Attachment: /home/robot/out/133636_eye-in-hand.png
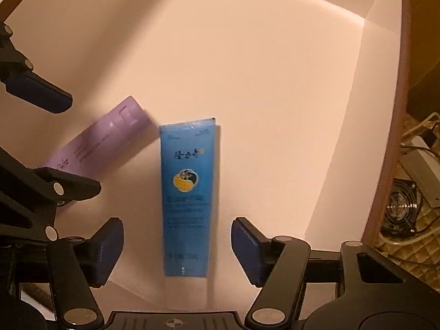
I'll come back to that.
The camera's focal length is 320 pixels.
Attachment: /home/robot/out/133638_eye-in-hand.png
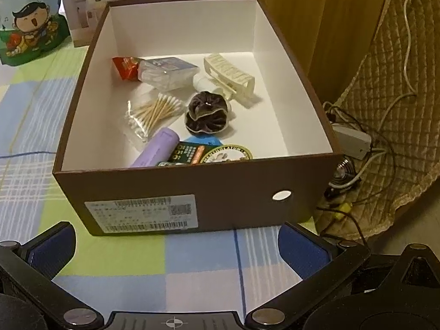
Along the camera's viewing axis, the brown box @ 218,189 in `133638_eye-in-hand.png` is 26.4 cm out.
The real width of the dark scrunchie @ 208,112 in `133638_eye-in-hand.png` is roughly 5.6 cm.
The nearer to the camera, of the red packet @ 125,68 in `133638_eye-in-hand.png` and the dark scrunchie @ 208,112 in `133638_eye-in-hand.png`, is the dark scrunchie.
